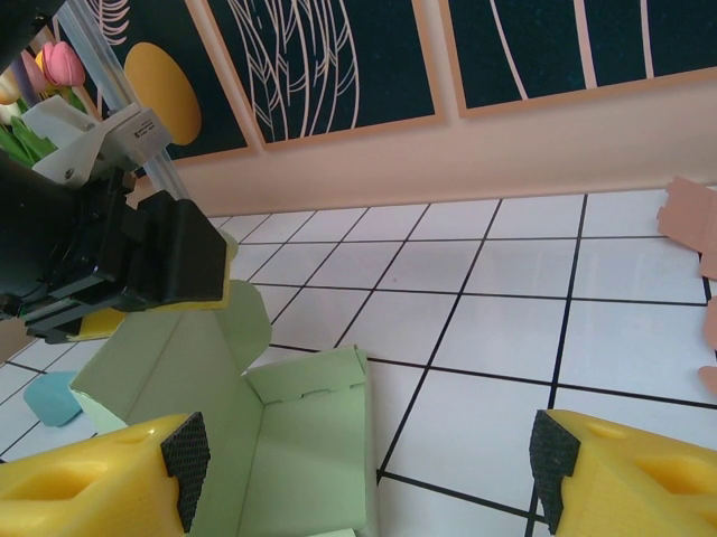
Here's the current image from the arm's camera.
- The box located at <291, 448> further away than point <37, 394>?
(A) No
(B) Yes
- (A) No
- Which one is closer to the lens, point <366, 434> or point <455, 38>, in this image?
(A) point <455, 38>
(B) point <366, 434>
- (B) point <366, 434>
- Along the viewing direction, how far away is point <221, 165>?
(A) 83.3 cm
(B) 150.1 cm
(C) 46.2 cm
- (A) 83.3 cm
